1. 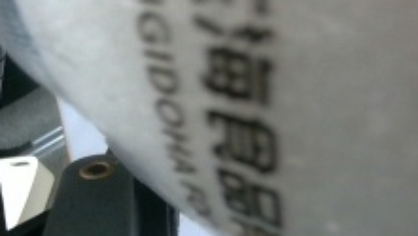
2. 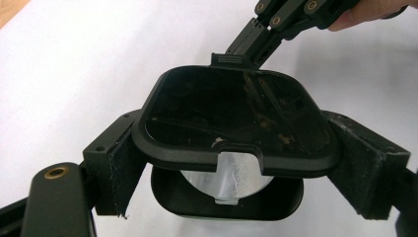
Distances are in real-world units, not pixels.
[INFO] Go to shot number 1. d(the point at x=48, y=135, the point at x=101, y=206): 124.9 centimetres
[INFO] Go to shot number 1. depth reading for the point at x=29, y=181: 108.3 centimetres
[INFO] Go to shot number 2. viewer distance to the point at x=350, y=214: 17.3 centimetres
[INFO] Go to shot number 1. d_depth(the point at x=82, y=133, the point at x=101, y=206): 20.6 centimetres
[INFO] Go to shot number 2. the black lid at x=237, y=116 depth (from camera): 8.4 centimetres
